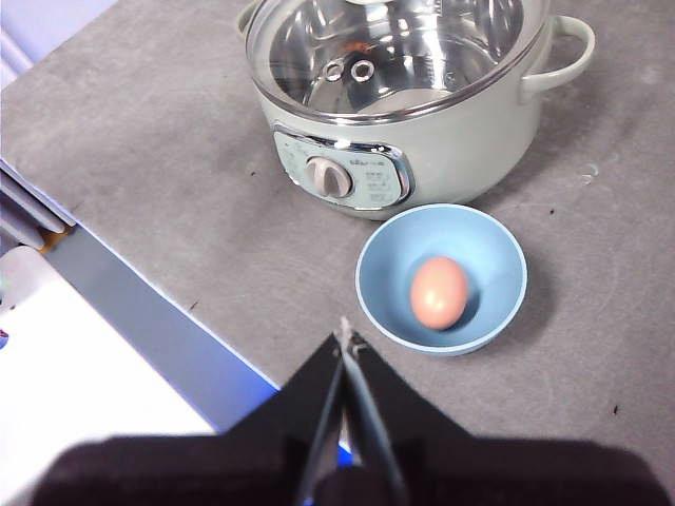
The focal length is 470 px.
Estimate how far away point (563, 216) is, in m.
0.407
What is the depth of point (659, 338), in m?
0.341
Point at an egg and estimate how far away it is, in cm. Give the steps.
Pixel: (439, 289)
Edges: (427, 327), (450, 259)
Apparent span = √((450 − 427)² + (327 − 259)²) = 72 px
True span ≈ 5.6 cm
Distance = focal length × true span ÷ apparent span = 470 × 5.6 ÷ 72 = 36.6 cm
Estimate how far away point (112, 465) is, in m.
0.053
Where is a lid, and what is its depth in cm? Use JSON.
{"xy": [331, 60], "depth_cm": 45.2}
